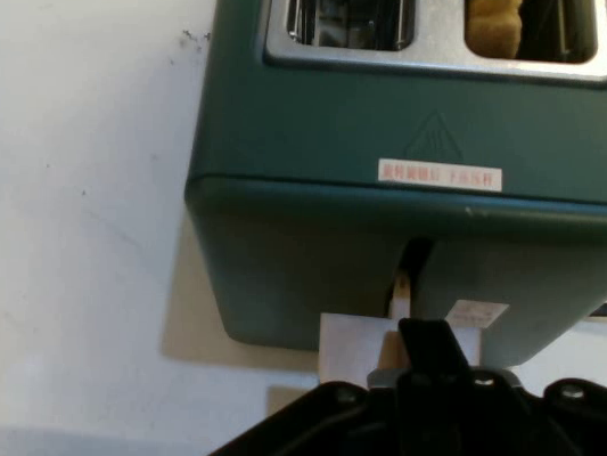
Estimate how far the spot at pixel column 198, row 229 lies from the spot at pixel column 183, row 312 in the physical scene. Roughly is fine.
~13 cm.
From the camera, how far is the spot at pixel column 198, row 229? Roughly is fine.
~19 cm.
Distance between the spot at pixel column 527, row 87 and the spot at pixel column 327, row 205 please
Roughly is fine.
~6 cm.
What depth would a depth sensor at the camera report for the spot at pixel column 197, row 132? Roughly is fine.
~18 cm.
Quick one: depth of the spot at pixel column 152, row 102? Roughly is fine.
~36 cm.
